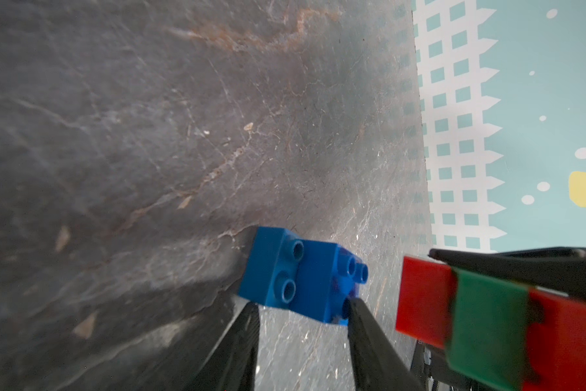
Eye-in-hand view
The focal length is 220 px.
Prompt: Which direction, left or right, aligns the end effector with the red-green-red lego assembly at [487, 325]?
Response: Right.

